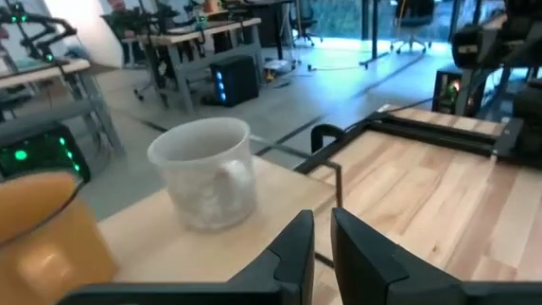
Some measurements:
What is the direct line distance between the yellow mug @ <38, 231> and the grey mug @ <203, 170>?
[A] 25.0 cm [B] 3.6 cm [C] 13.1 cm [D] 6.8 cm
[C] 13.1 cm
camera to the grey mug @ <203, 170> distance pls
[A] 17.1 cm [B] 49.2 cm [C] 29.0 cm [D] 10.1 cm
[C] 29.0 cm
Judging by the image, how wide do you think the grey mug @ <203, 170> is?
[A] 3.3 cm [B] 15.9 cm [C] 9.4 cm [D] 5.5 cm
[C] 9.4 cm
